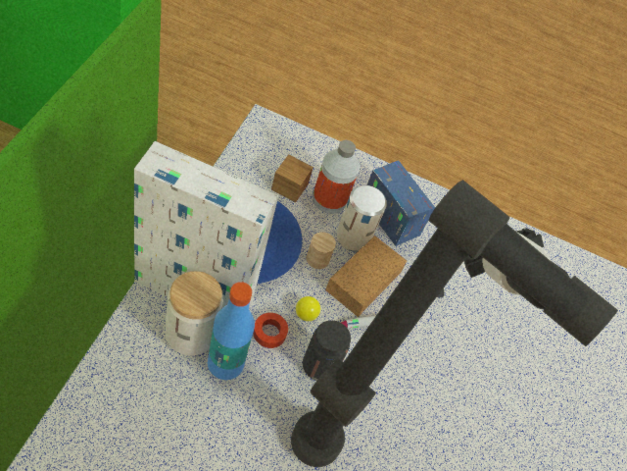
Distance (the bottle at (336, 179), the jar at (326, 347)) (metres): 0.34
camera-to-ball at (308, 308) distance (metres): 1.29
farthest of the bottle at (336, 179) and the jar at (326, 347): bottle
